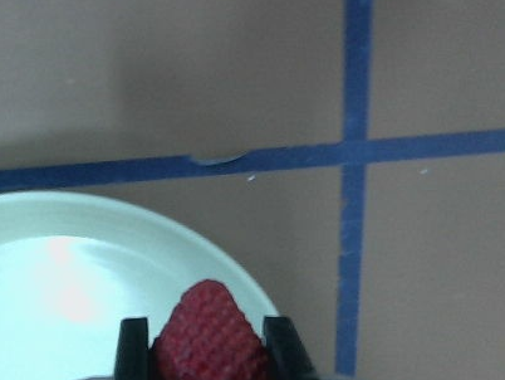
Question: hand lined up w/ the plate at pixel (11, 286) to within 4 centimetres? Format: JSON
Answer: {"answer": false}

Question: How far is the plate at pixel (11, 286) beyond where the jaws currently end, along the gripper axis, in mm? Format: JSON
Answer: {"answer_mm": 81}

